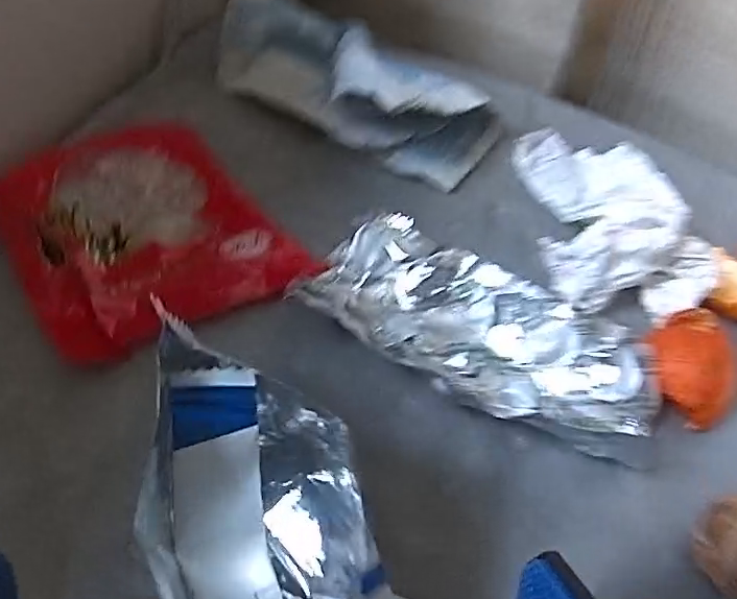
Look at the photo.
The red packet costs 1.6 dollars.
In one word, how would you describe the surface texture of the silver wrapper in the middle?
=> Crinkled
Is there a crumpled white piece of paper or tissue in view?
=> Yes, there is a crumpled white piece on the right side.
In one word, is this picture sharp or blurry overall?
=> Blurry
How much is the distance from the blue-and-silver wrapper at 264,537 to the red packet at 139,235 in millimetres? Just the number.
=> 122
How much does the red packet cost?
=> The red packet costs 1.6 dollars.
